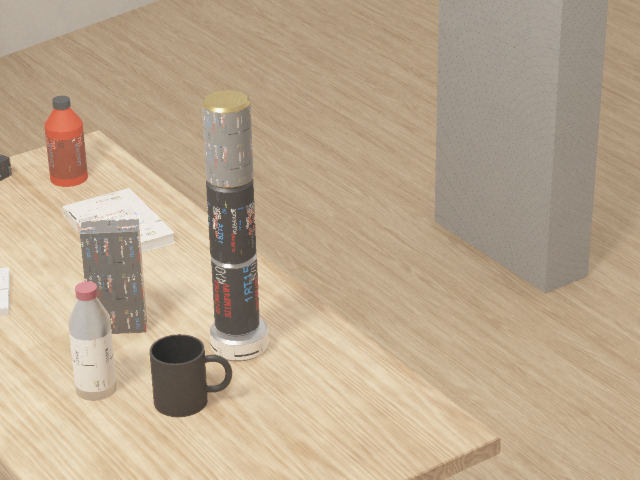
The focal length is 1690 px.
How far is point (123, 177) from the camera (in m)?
2.95
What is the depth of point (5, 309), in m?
2.56
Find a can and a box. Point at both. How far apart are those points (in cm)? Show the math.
Can: pixel (235, 297), depth: about 240.8 cm
Box: pixel (116, 271), depth: about 246.5 cm
Offset across the image: about 18.0 cm
Depth offset = 246.5 - 240.8 = 5.7 cm
Distance = sqrt(offset across the image^2 + depth offset^2) = sqrt(18.0^2 + 5.7^2) = 18.9 cm
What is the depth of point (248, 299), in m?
2.42
